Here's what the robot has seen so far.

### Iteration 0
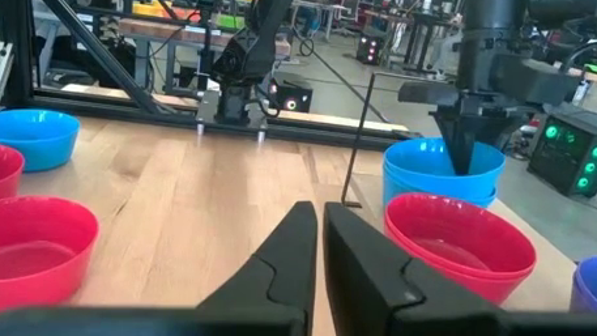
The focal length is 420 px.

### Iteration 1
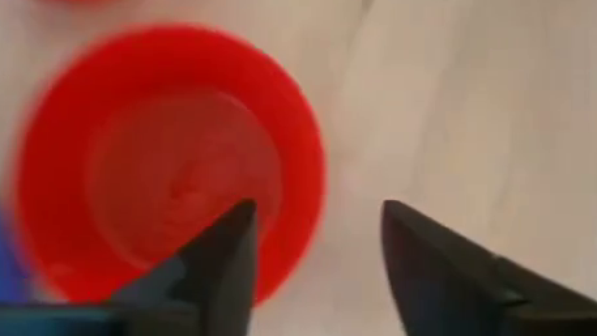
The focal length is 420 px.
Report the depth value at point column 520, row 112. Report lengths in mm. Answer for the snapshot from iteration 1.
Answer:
262 mm
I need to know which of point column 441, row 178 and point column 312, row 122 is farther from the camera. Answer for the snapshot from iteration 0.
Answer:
Point column 312, row 122
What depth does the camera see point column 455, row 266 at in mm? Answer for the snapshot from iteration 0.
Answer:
330 mm
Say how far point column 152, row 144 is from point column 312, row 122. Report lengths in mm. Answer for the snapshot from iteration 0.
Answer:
308 mm
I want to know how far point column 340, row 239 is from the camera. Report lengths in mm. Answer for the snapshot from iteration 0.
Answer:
86 mm
